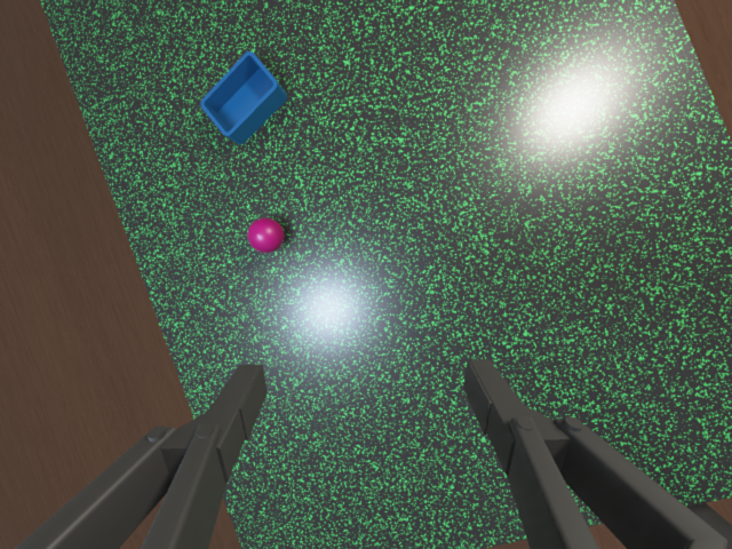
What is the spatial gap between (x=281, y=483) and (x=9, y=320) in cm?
189.7

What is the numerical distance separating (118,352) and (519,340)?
5.421 ft

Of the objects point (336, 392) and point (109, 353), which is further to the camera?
point (109, 353)

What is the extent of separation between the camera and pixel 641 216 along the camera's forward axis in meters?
0.324

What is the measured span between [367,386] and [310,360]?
0.081m

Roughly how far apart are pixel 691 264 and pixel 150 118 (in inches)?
26.77

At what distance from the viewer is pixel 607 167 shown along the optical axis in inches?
12.88

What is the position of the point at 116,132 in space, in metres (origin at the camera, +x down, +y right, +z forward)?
(-0.201, -0.352, 0.424)

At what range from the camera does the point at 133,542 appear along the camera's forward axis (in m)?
1.380

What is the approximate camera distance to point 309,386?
0.394 meters

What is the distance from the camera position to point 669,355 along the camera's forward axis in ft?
1.068

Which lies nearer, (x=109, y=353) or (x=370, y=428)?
(x=370, y=428)

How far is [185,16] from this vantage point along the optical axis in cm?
39.9

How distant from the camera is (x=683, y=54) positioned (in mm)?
312

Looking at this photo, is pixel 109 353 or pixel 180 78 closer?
pixel 180 78

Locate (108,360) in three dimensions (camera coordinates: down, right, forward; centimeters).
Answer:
(39.0, -116.4, 135.8)

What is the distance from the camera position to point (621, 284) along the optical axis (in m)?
0.330
